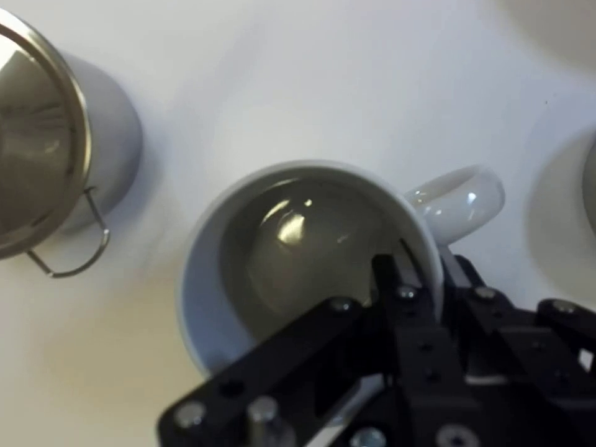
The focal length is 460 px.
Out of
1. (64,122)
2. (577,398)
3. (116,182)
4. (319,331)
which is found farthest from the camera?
(116,182)

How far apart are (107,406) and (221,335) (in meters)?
0.139

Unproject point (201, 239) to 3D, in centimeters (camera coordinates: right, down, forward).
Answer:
(-3.5, 0.6, 17.1)

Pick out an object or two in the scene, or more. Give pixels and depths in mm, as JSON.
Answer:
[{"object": "handle", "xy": [459, 201], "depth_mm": 173}]

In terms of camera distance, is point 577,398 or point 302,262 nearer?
point 577,398

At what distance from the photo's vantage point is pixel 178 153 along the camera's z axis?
0.253m

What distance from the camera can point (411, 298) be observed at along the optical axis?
0.124 m

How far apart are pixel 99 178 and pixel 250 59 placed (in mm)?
98

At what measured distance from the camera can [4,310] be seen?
10.71 inches

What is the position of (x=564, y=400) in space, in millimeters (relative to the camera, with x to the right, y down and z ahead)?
(49, 32, 80)

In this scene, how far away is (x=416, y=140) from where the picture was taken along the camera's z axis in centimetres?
24.1

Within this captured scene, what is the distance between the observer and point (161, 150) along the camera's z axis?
0.832 ft

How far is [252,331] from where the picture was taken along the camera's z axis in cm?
19.6

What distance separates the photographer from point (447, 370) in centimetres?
8.9

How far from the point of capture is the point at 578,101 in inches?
9.11

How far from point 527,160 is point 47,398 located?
11.94 inches

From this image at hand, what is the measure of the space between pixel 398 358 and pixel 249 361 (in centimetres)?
3.2

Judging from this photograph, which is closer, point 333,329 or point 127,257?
point 333,329
